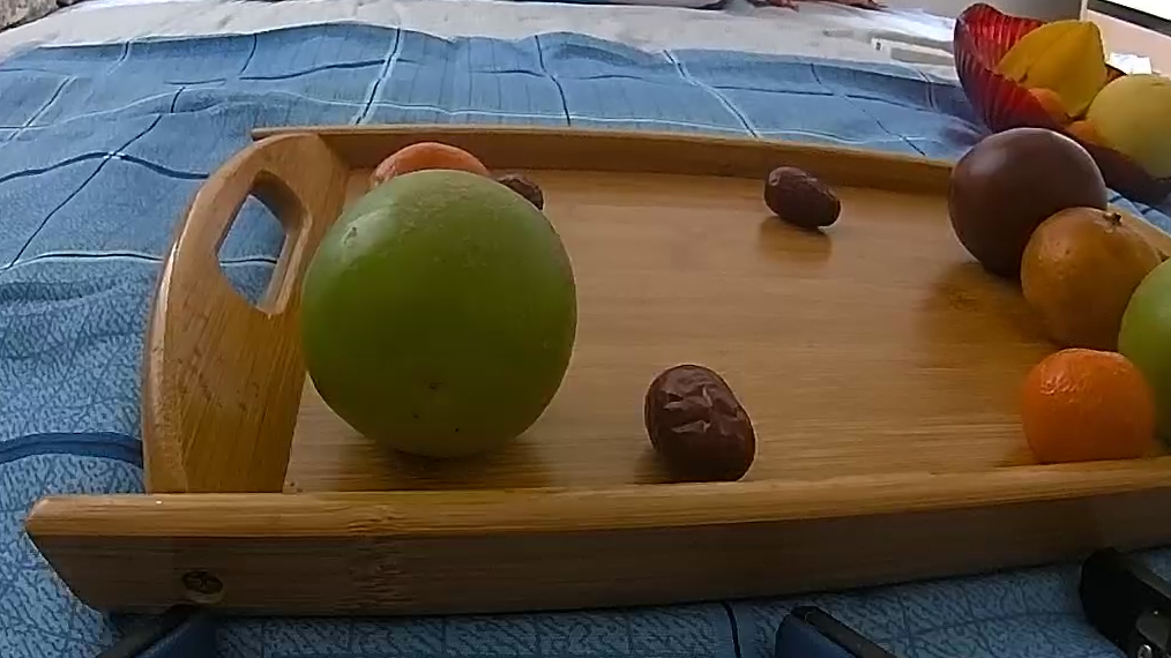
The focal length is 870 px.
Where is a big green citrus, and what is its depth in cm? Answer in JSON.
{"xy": [438, 314], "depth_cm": 16.2}
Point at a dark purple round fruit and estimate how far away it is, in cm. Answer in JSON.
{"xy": [1024, 199], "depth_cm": 26.1}
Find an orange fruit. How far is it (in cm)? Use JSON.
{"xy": [1082, 274], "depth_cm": 22.7}
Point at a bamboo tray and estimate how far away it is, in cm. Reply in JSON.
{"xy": [736, 539], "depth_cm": 14.9}
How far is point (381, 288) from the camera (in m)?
0.160
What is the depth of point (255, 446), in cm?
17.9
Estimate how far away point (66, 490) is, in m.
0.179
